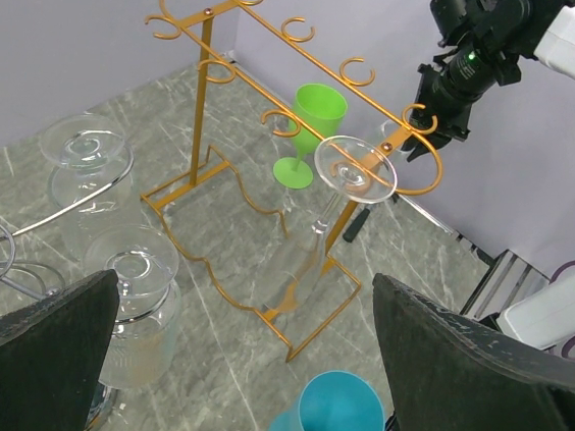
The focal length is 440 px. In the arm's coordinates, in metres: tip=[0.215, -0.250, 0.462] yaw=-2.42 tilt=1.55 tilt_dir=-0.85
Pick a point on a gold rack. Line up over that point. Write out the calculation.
Gold rack: pixel (204, 17)
Going straight down, the gripper lands: below the picture
Gap right in the picture ≈ -0.036 m
Gap up in the picture ≈ 0.362 m
Picture right, in the arm's axes = (cos(yaw), sin(yaw)) = (cos(-2.42), sin(-2.42)) = (-0.751, -0.661)
Picture up, in the arm's axes = (-sin(yaw), cos(yaw)) = (0.661, -0.751)
Move = gap right * picture right + gap up * picture up = -0.036 * (-0.751, -0.661) + 0.362 * (0.661, -0.751) = (0.266, -0.248) m
Target = tip + move = (0.215, -0.250) + (0.266, -0.248) = (0.481, -0.498) m
Distance to move = sqrt(0.266^2 + (-0.248)^2) = 0.364 m
Lined up already (within 0.02 m)? 0.364 >= 0.02, so no
